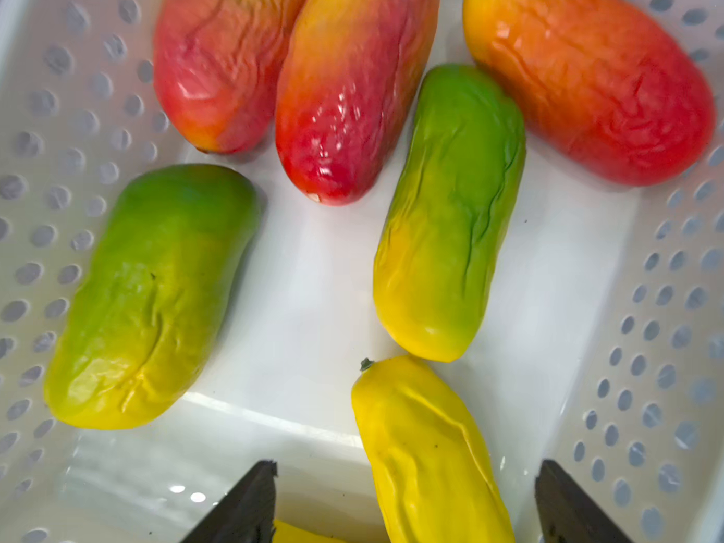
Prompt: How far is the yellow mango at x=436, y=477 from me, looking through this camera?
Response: 14.4 centimeters

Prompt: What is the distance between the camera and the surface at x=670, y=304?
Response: 12.4 centimeters

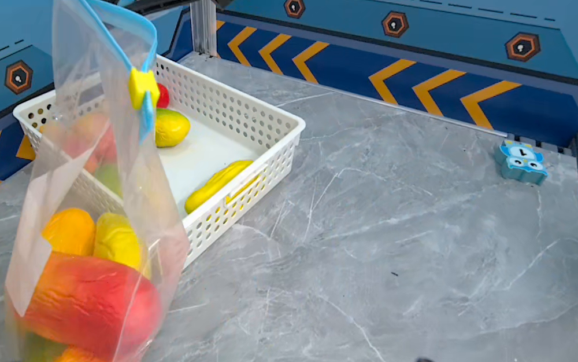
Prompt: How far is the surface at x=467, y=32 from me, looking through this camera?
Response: 69.7 centimeters

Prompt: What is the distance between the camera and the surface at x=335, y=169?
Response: 58.9 centimeters

